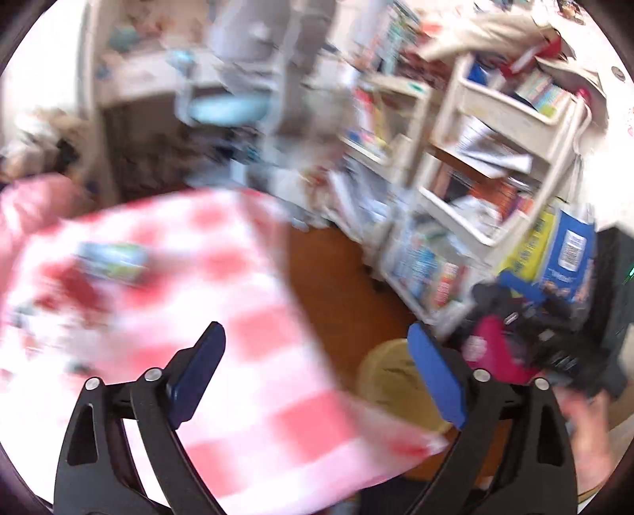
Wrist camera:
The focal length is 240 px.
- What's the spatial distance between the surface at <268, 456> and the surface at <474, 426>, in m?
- Close to 0.181 metres.
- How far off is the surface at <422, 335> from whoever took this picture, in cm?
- Looks like 9.7 centimetres.
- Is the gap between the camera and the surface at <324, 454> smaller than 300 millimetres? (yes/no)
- yes
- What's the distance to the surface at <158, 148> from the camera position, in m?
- About 1.128 metres from the camera.
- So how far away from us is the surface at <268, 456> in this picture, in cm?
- The camera is 15.1 centimetres from the surface at <268, 456>.
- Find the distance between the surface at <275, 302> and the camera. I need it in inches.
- 10.8 inches, roughly.
